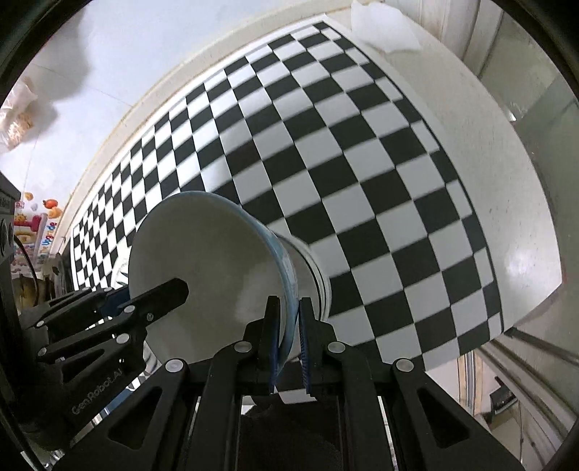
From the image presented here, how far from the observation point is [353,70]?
0.208m

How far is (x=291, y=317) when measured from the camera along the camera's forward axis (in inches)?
4.12

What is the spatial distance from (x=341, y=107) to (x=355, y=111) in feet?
0.057

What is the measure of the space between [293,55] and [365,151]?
7.37 inches

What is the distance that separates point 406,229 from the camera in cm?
20.1

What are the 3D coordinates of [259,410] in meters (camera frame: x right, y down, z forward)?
(-0.041, 0.234, 0.255)

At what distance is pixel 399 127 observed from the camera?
198mm

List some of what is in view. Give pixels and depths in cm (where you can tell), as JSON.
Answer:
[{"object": "bowl", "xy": [213, 268], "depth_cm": 15.0}, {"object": "colourful sticker", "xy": [32, 221]}]

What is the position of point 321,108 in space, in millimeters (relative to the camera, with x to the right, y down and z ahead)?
(39, -162, 224)

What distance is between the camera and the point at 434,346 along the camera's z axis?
0.621ft

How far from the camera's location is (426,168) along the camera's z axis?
19.1cm

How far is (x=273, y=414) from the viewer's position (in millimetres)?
246

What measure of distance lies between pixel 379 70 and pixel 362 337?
1.054 feet

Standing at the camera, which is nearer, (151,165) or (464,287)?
(464,287)

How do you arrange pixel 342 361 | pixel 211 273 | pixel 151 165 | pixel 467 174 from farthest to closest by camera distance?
pixel 151 165 → pixel 467 174 → pixel 211 273 → pixel 342 361

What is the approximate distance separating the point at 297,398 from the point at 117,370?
23.9cm

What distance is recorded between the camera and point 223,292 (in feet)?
0.502
